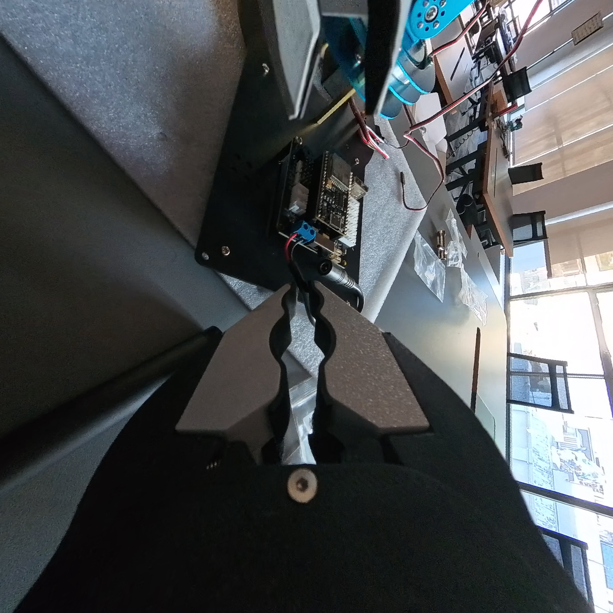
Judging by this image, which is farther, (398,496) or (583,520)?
(583,520)

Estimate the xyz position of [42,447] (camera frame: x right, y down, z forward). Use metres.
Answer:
(-0.087, 0.046, 0.085)

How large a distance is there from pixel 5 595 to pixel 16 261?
0.111 meters

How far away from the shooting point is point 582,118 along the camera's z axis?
4373 mm

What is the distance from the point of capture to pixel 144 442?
0.202 feet

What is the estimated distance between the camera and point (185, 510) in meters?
0.047

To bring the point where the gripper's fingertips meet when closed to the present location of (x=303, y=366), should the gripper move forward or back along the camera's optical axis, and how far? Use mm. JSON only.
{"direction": "forward", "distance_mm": 25}

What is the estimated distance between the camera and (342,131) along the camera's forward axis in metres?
0.233

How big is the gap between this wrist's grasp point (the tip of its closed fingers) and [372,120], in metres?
0.236

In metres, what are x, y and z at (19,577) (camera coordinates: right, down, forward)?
(-0.095, 0.090, 0.086)

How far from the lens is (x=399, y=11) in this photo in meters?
0.111

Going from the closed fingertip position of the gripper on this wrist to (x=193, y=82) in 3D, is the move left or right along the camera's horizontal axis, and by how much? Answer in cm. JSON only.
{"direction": "left", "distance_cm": 6.4}

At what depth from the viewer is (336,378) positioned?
7.7cm

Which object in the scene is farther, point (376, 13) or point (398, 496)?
point (376, 13)

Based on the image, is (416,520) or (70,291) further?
(70,291)

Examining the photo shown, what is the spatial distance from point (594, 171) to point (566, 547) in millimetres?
4975

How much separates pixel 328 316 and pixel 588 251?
5.096 meters

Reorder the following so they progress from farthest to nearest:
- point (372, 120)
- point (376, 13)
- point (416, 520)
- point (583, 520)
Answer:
point (583, 520)
point (372, 120)
point (376, 13)
point (416, 520)

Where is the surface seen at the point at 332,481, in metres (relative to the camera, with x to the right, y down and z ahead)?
(0.005, 0.035, 0.051)

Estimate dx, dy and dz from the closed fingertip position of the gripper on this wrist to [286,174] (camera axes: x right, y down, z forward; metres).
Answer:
(-0.011, -0.068, 0.004)

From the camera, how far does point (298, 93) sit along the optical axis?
10.4cm

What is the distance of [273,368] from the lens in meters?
0.081

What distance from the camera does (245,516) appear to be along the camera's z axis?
0.046 m

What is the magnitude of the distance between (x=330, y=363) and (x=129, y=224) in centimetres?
11.4

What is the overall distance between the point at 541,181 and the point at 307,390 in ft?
20.431

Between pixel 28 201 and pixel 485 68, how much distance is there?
6.935 meters

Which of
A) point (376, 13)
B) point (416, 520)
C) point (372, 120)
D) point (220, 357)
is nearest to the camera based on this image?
point (416, 520)
